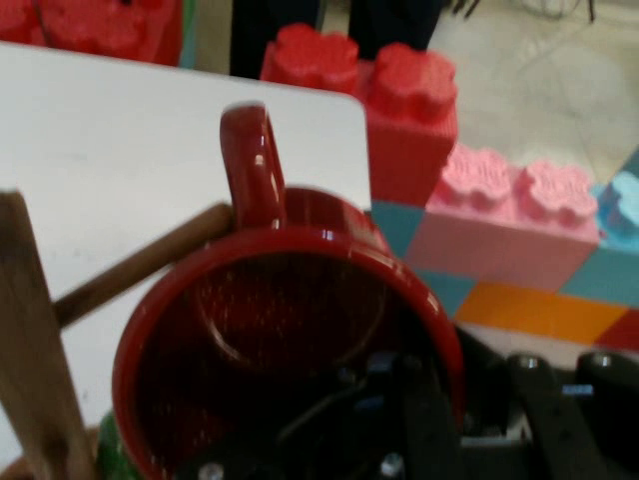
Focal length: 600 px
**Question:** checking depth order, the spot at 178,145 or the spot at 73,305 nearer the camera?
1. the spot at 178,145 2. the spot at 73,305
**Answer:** 2

